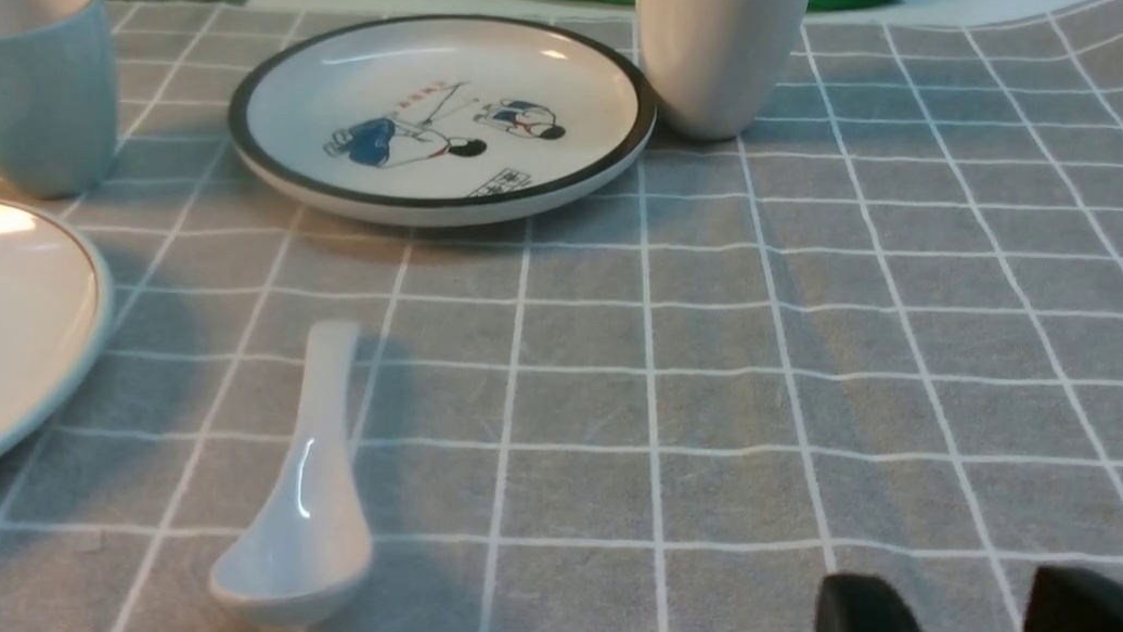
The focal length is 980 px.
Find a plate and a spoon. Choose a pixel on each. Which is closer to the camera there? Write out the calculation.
Plate: pixel (425, 119), depth ~ 47.2 cm
Spoon: pixel (291, 569), depth ~ 26.2 cm
Comparison: 26.2 < 47.2
Closer: spoon
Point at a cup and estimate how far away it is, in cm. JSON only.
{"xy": [5, 38], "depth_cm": 35.7}
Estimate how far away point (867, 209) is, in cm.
43.9
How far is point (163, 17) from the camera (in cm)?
55.9
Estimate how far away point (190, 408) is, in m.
0.331
